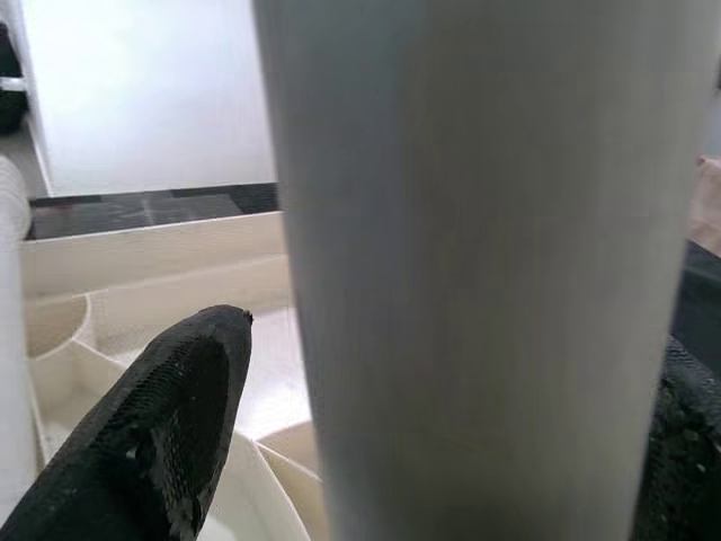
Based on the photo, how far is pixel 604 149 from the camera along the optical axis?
0.043 m

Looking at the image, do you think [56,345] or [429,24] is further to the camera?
[56,345]

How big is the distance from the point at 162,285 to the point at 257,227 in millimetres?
74

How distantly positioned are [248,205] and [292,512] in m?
0.257

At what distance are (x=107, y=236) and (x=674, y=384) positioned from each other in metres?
0.265

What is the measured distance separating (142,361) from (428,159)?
55 millimetres

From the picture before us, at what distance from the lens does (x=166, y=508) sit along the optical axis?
0.063m

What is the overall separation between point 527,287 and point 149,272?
0.836ft

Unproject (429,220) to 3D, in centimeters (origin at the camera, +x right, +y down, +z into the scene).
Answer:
(0.7, -0.5, 4.6)

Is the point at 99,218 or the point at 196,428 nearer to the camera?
the point at 196,428

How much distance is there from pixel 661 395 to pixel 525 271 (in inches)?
1.43

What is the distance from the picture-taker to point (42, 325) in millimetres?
220

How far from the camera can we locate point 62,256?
23.9cm

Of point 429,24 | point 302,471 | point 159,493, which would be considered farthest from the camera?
point 302,471

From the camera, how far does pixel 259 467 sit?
0.177 metres

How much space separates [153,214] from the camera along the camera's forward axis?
1.104 ft

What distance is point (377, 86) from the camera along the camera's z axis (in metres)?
0.043

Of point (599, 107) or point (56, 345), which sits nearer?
point (599, 107)

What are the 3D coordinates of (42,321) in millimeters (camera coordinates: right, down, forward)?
(-152, 27, 221)

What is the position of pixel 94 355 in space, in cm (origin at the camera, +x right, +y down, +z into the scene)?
(-12.0, 4.1, 21.0)

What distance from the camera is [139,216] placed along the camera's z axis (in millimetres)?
330

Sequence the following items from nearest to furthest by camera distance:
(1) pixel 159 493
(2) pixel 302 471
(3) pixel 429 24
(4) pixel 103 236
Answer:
(3) pixel 429 24
(1) pixel 159 493
(2) pixel 302 471
(4) pixel 103 236

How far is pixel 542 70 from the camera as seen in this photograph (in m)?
0.040
